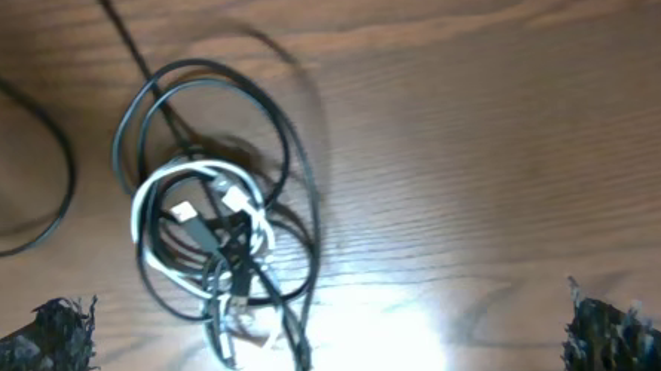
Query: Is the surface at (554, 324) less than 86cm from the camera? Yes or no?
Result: yes
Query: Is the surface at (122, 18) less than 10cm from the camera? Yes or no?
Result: no
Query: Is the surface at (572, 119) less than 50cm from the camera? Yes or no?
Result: yes
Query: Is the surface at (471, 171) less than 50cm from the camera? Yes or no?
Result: yes
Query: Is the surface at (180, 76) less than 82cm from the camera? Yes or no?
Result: yes
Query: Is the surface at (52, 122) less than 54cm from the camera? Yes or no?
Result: yes
